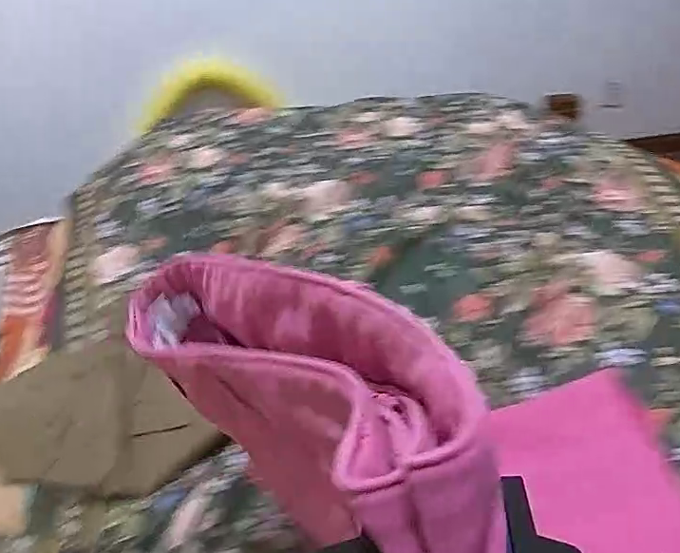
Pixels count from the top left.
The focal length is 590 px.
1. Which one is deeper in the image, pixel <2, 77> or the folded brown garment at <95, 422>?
pixel <2, 77>
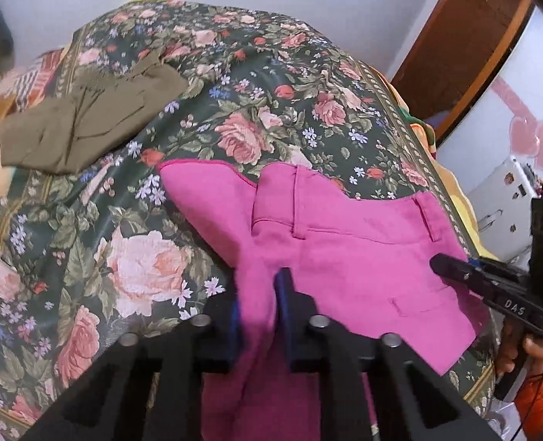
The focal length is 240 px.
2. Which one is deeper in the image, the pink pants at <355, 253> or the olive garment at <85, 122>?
olive garment
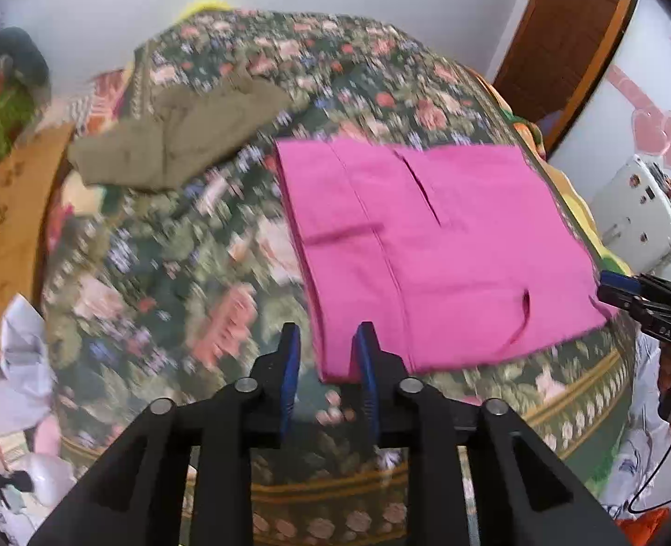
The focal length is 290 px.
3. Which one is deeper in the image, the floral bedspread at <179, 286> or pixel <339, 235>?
floral bedspread at <179, 286>
